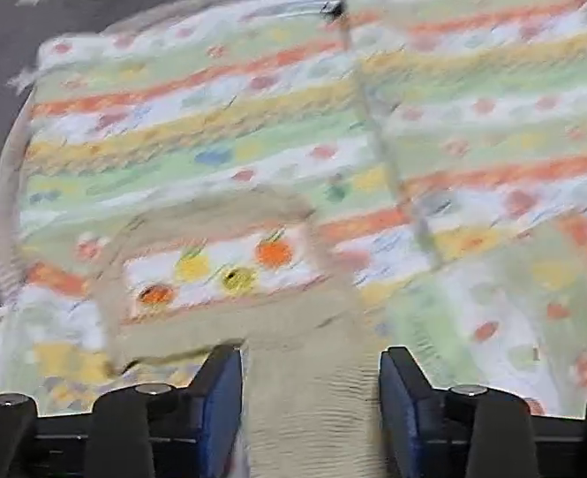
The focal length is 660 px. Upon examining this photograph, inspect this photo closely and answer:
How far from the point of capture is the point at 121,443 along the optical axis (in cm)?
8.6

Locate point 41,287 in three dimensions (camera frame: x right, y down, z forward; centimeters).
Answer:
(-8.2, 1.7, 20.4)

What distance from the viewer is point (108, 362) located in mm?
194

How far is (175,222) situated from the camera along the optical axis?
23.9 centimetres

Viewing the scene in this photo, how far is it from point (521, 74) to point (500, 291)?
164mm

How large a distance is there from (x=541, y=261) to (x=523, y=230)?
1.33 inches

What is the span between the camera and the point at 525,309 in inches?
7.07

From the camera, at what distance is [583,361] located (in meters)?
0.169

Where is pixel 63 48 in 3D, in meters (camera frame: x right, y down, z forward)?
(-0.123, -0.100, 0.324)

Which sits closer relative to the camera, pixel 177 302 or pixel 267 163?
pixel 177 302

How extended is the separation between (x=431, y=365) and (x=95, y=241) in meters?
0.130

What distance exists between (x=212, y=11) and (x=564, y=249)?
10.07 inches

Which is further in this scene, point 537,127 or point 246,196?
point 537,127

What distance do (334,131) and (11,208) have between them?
14.0 cm

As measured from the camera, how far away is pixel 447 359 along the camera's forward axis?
171 millimetres

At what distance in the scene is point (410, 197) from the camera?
0.792 ft

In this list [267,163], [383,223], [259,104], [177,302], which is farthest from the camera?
[259,104]

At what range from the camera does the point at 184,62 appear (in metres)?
0.325

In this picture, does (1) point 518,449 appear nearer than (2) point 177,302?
Yes

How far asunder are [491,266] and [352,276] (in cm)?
4.7

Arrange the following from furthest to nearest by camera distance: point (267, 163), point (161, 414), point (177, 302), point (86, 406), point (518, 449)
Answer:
1. point (267, 163)
2. point (177, 302)
3. point (86, 406)
4. point (161, 414)
5. point (518, 449)

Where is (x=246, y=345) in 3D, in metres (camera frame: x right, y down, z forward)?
(-0.013, 0.031, 0.186)

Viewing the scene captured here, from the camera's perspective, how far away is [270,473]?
0.152 m
